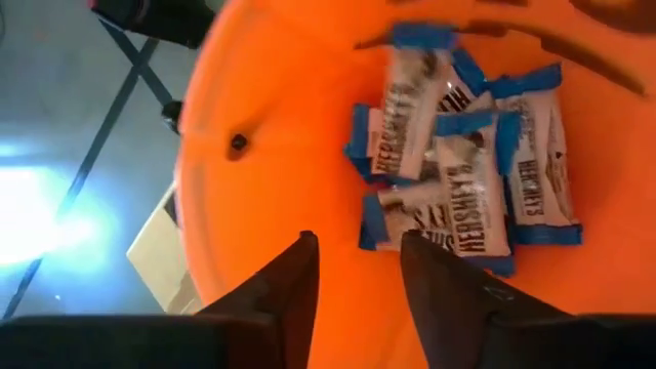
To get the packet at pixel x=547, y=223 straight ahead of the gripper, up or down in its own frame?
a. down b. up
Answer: a
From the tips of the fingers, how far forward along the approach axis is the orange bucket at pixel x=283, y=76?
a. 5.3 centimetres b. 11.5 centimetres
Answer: a
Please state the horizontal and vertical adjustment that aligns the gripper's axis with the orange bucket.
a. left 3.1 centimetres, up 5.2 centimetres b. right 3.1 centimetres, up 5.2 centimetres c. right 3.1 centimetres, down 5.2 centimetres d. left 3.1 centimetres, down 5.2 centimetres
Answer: a
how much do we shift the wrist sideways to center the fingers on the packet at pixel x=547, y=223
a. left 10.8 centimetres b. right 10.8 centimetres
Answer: b
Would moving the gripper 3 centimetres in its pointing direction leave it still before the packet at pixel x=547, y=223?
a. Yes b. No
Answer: a
